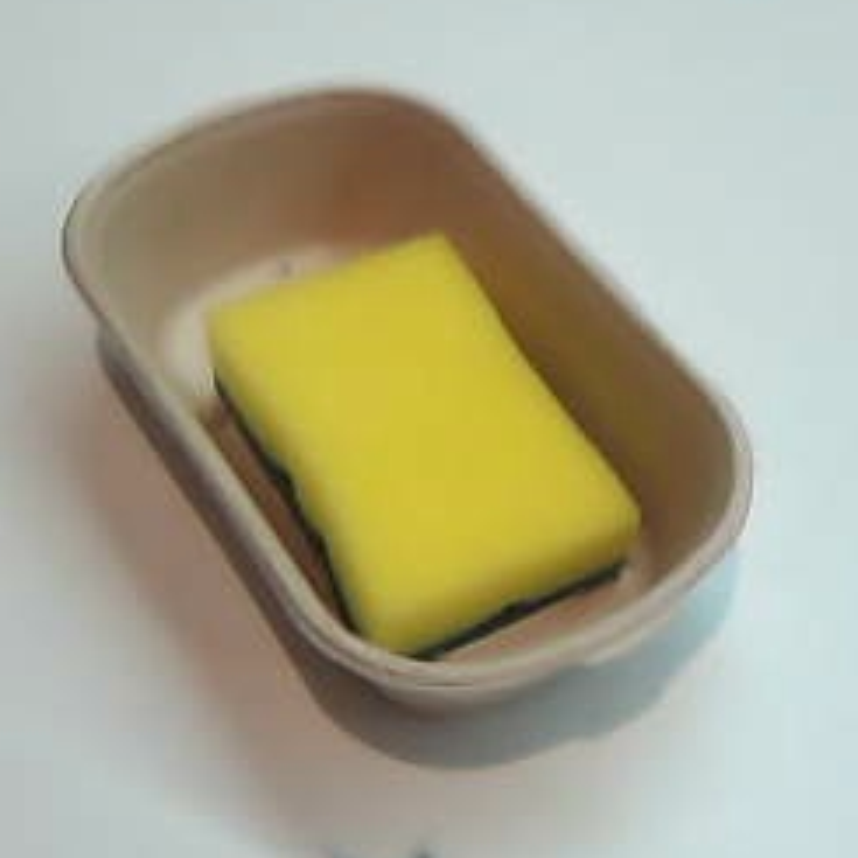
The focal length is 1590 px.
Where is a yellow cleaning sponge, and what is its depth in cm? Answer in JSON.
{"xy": [450, 485], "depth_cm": 37.1}
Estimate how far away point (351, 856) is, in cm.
34.7
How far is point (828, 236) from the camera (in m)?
0.48
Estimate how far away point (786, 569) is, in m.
0.40
